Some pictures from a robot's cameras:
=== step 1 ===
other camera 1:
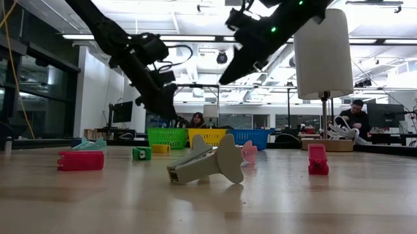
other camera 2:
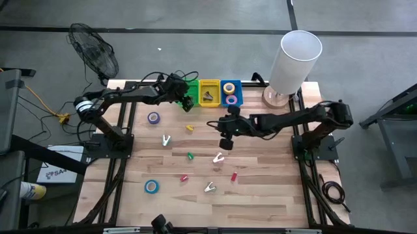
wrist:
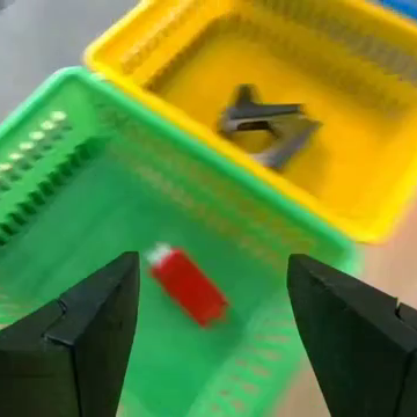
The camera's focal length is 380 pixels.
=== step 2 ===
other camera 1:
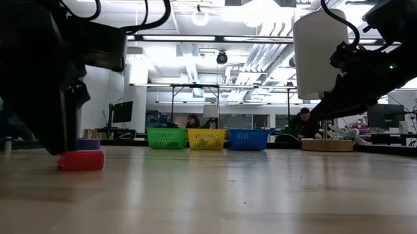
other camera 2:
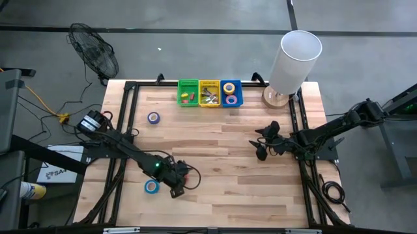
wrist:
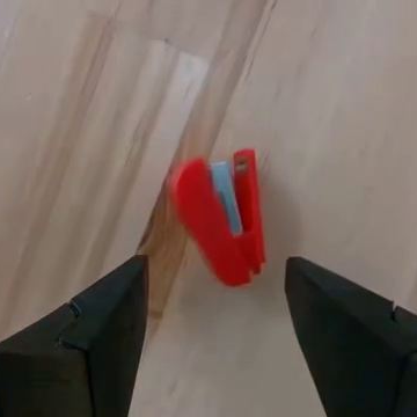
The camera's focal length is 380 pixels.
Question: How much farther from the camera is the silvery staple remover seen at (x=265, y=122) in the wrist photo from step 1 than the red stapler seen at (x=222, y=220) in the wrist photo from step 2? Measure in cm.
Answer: 9 cm

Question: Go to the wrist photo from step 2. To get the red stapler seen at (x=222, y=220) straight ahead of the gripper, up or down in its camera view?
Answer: Up

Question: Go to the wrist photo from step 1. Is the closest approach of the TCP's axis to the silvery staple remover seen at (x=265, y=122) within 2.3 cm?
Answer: Nope

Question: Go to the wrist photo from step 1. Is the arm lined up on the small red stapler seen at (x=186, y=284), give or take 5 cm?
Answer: Yep

